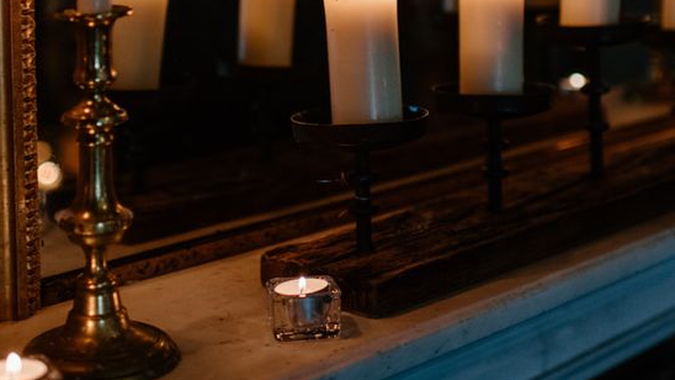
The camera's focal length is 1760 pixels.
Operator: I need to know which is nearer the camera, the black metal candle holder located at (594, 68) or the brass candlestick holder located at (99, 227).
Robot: The brass candlestick holder.
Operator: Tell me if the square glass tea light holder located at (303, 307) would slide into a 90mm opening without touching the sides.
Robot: Yes.
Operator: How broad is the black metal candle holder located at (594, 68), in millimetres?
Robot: 76mm.
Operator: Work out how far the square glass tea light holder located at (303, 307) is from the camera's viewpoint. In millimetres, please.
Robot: 1144mm.
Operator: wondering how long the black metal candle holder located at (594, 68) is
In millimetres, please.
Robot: 124mm.
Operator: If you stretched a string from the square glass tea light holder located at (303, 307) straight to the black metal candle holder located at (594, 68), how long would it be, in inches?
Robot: 17.0in.
